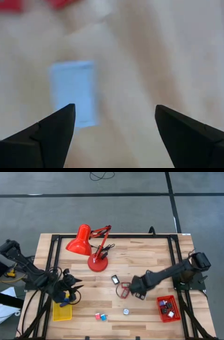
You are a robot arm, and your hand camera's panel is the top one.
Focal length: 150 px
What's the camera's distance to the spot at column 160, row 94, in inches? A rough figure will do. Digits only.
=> 7
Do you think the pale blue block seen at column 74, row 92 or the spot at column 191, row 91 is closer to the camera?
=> pale blue block seen at column 74, row 92
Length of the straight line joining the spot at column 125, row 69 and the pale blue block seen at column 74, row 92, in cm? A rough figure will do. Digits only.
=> 6
